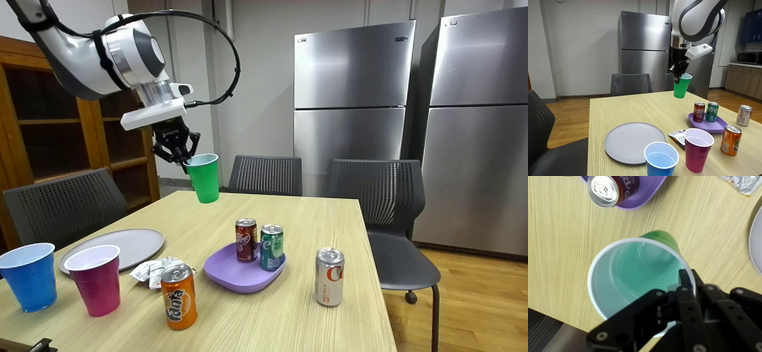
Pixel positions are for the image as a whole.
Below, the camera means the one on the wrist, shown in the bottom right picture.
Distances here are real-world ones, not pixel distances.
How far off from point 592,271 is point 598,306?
0.033 m

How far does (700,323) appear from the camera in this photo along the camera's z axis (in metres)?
0.084

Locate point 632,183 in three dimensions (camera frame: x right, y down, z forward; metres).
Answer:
(-0.021, -0.144, 0.320)

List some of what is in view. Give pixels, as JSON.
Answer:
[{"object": "green cup", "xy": [658, 237]}]

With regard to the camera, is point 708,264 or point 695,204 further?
point 708,264

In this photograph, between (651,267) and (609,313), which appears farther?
(651,267)

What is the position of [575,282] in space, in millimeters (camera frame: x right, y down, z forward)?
(-219, 60, 576)

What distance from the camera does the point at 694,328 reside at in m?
0.081

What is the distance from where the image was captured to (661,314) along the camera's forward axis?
0.121 m

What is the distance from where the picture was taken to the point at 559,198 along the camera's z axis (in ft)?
1.457

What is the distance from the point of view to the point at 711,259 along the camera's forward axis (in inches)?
15.81

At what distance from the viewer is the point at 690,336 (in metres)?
0.075

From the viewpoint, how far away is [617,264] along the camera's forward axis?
0.198 meters

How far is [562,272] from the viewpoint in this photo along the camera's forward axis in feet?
1.871

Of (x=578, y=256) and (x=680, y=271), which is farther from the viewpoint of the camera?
(x=578, y=256)

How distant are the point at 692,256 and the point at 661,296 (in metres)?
0.313

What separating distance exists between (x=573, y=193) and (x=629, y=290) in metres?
0.332
